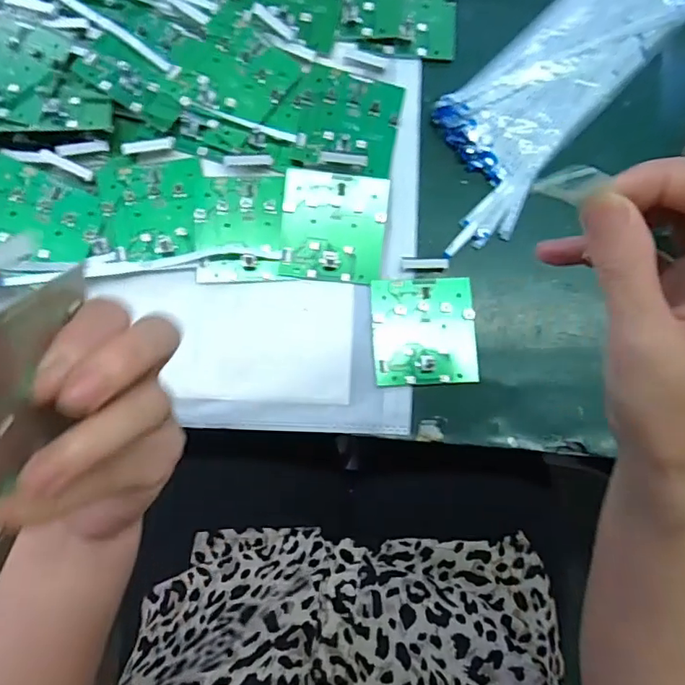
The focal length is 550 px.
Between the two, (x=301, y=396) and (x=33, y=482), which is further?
(x=301, y=396)

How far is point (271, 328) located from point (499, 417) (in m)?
0.183

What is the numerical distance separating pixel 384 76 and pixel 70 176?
24.8 centimetres

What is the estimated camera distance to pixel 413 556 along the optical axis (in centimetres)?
43.9

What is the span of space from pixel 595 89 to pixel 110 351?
0.428 m

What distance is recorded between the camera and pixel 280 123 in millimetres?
422

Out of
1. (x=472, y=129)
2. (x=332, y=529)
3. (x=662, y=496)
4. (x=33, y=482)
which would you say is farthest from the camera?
(x=332, y=529)

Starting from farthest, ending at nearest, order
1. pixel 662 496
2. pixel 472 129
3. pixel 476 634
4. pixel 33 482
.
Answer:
pixel 472 129, pixel 476 634, pixel 662 496, pixel 33 482

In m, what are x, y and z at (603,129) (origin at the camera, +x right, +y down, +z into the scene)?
(0.205, -0.167, 0.439)

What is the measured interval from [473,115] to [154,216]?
9.84 inches

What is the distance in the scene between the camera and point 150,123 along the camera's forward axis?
1.369 ft

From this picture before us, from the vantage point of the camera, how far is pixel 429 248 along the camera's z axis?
42.2 cm

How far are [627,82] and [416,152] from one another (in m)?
0.179

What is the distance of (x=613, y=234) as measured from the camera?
0.645 ft

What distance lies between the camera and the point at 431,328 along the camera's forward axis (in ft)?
1.353

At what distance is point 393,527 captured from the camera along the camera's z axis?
21.87 inches

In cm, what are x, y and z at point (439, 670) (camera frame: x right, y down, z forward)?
(6.3, 21.5, 35.3)

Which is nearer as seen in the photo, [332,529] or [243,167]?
[243,167]

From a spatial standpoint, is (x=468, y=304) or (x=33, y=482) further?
(x=468, y=304)

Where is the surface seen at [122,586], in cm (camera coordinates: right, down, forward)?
(-11.0, 12.2, 27.1)

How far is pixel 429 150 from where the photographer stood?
1.422ft

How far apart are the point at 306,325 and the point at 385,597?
0.203 metres

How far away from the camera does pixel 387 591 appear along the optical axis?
38.7 centimetres
